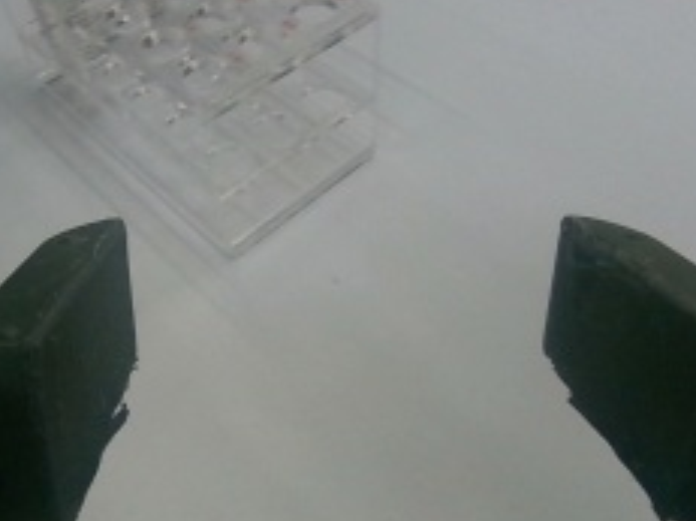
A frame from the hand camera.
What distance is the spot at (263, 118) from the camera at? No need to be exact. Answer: 25 cm.
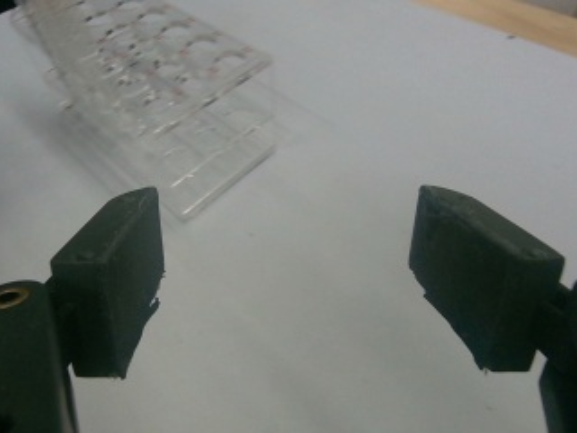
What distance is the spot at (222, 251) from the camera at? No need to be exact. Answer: 22 cm.
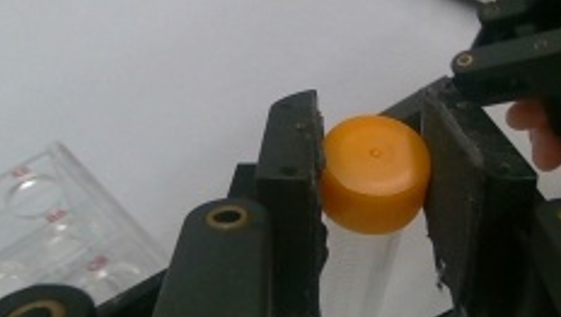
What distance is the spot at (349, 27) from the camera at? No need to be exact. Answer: 37 cm.
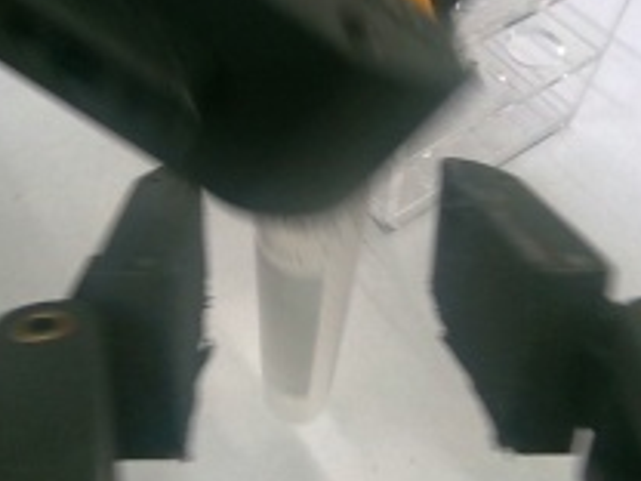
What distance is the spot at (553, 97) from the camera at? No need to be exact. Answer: 24 cm.
